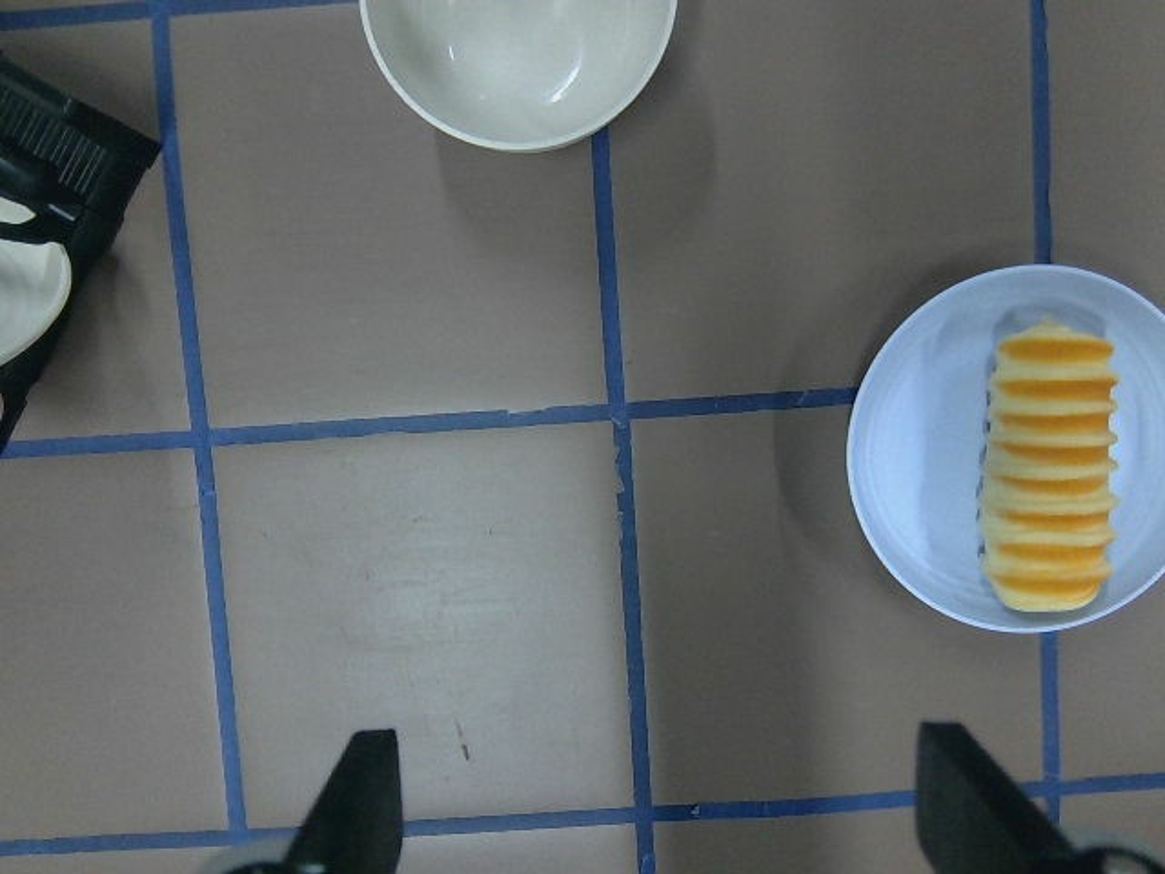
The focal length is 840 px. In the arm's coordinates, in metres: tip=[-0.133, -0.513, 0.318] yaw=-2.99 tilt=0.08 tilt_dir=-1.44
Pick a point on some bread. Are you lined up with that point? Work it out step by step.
Bread: pixel (1051, 468)
Where the gripper would land: (613, 520)
Offset right in the image ≈ 0.227 m
Offset up in the image ≈ 0.029 m
Image right, in the arm's axes = (cos(yaw), sin(yaw)) = (cos(-2.99), sin(-2.99)) = (-0.989, -0.151)
Image up, in the arm's axes = (-sin(yaw), cos(yaw)) = (0.151, -0.989)
Move = offset right × image right + offset up × image up = 0.227 × (-0.989, -0.151) + 0.029 × (0.151, -0.989) = (-0.220, -0.063) m
Target = tip + move = (-0.133, -0.513) + (-0.220, -0.063) = (-0.353, -0.576) m
Distance to move = √((-0.220)² + (-0.063)²) = 0.229 m
Lined up (within 0.02 m)? 0.229 ≥ 0.02, so no
